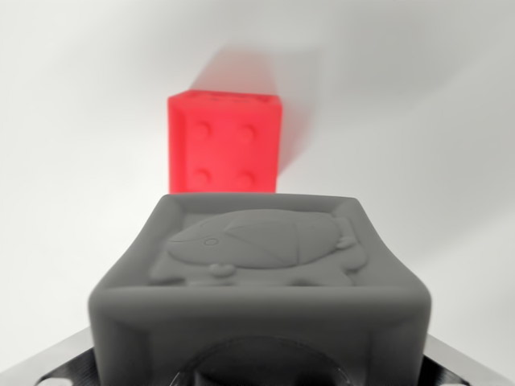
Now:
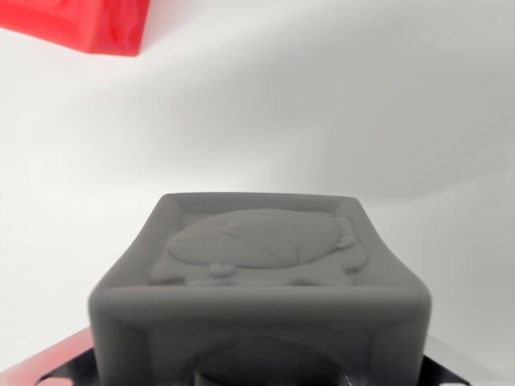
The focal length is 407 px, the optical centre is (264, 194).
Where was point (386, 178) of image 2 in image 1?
[470, 220]
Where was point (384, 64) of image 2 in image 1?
[451, 143]
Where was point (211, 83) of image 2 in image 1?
[326, 186]
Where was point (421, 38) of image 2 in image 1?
[474, 119]
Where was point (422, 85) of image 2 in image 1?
[482, 150]
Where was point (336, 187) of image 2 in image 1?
[433, 235]
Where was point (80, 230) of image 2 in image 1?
hidden
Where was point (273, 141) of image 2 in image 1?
[379, 214]
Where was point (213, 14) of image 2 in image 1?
[320, 142]
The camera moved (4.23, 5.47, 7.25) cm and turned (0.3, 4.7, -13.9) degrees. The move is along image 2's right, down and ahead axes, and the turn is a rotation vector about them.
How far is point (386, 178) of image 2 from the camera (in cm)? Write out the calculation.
Same point in image 1: (470, 220)
Lens distortion: small
Without the rotation = (470, 220) rotated by (-0.3, -4.7, 13.9) degrees = (418, 264)
Disparity in y = 264 - 178 = 86 px
Pixels from centre = 264 - 194 = 70 px
Depth = (focal length * move down - pixels from centre * move ahead) / disparity = (407 * 5.47 - 70 * 7.25) / 86 = (2226.29 - 507.5) / 86 = 1718.79 / 86 = 20.0 cm
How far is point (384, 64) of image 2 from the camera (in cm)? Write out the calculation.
Same point in image 1: (451, 143)
Lens distortion: small
Without the rotation = (451, 143) rotated by (-0.3, -4.7, 13.9) degrees = (418, 188)
Disparity in y = 188 - 64 = 124 px
Pixels from centre = 188 - 194 = -6 px
Depth = (focal length * move down - pixels from centre * move ahead) / disparity = (407 * 5.47 - (-6) * 7.25) / 124 = (2226.29 - (-43.5)) / 124 = 2269.79 / 124 = 18.3 cm
